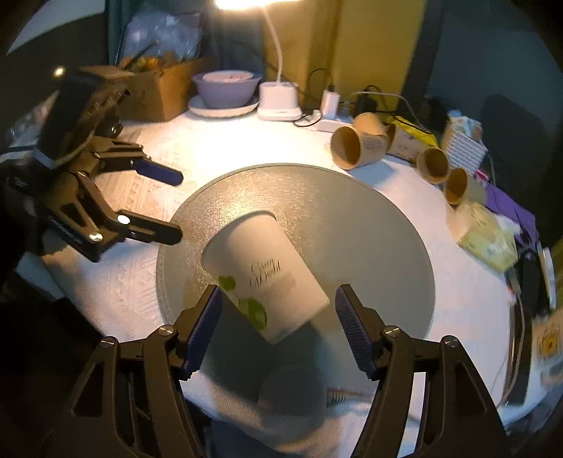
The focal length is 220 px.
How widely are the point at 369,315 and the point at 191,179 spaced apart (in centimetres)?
28.2

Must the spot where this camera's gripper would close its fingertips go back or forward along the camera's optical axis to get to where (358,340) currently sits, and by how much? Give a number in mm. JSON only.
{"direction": "back", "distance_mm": 50}

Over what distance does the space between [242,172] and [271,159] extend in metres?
0.061

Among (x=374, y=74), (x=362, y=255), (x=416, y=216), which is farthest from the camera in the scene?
(x=374, y=74)

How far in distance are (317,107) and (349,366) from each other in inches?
20.51

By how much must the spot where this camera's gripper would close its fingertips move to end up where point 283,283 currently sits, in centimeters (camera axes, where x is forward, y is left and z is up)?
(0.2, -0.1, 0.4)

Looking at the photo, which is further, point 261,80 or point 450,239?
point 261,80

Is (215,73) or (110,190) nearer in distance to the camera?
(110,190)

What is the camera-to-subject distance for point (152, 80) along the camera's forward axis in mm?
317

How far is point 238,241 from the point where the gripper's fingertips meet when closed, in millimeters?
42

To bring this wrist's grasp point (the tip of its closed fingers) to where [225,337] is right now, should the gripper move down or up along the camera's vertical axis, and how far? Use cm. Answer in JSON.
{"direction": "down", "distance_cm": 5.0}

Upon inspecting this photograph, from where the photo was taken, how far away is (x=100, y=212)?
0.349 ft

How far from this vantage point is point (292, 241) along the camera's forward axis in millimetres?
228

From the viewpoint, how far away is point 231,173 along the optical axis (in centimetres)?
29.6

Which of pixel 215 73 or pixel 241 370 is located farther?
pixel 215 73

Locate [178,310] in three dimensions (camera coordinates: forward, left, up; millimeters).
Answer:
(169, 89, -70)

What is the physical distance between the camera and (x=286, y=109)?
1.512 feet

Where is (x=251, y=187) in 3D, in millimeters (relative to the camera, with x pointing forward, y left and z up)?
(279, 37, 57)

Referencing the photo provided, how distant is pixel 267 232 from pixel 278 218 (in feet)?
0.340

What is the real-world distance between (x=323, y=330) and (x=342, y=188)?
201mm

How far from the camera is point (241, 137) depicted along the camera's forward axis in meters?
0.376

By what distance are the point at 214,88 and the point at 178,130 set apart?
11.9 centimetres

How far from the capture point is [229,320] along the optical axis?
0.554ft

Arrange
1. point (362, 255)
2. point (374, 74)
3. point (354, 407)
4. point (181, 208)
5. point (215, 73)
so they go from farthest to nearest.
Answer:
point (215, 73), point (374, 74), point (181, 208), point (362, 255), point (354, 407)

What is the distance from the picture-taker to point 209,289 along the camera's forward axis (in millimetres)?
111

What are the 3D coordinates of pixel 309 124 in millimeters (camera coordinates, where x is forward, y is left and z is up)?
(448, -70, 242)

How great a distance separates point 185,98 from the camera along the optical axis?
42.7 cm
